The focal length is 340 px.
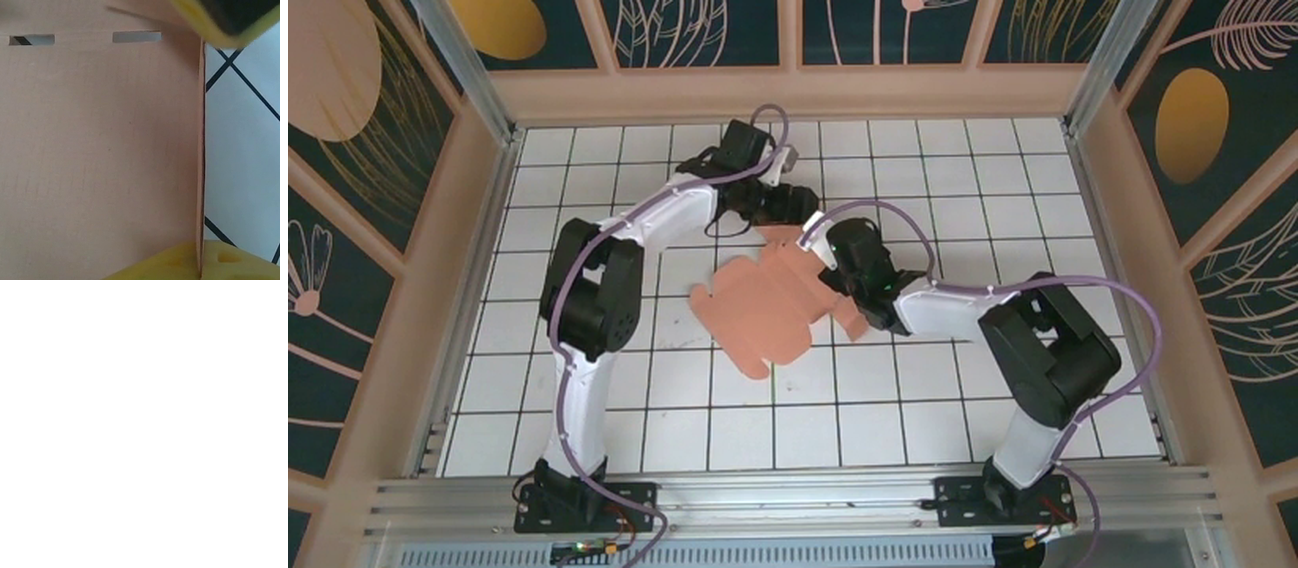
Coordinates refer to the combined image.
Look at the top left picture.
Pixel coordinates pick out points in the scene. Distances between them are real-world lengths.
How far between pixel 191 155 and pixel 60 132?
59 millimetres

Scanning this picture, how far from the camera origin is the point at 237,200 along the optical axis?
199 millimetres

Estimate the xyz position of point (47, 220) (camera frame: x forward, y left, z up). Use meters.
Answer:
(0.149, 0.038, -0.033)

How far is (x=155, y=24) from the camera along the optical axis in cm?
16.6

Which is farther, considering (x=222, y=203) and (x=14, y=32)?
(x=222, y=203)

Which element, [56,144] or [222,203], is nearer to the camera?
[56,144]

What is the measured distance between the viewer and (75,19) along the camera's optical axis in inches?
6.84

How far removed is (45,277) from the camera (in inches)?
5.68

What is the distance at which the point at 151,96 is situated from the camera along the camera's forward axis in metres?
0.15

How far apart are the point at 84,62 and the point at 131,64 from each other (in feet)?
0.07

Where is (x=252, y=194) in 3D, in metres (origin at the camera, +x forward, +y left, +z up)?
(0.205, -0.069, -0.034)

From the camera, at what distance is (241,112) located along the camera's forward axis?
0.726 ft

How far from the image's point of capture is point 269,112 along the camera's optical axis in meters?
0.23

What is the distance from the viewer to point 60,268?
0.14 metres

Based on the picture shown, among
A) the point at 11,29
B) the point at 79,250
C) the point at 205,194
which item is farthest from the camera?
the point at 205,194

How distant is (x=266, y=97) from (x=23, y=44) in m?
0.16

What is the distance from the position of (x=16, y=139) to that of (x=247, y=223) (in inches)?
5.20

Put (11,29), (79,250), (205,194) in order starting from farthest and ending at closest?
(205,194) > (11,29) > (79,250)

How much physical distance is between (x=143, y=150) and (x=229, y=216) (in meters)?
0.08

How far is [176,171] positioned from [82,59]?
0.07 metres

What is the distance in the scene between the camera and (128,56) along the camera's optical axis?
0.16 meters

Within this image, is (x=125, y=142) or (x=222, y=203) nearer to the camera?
(x=125, y=142)

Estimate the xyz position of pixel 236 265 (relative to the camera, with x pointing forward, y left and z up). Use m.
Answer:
(0.074, -0.021, -0.028)
